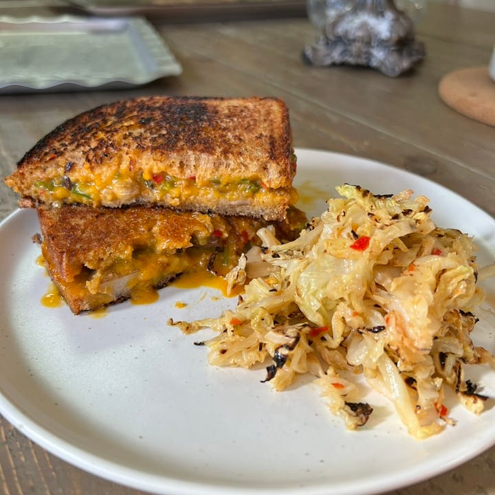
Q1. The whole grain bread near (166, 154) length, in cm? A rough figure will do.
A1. ~12 cm

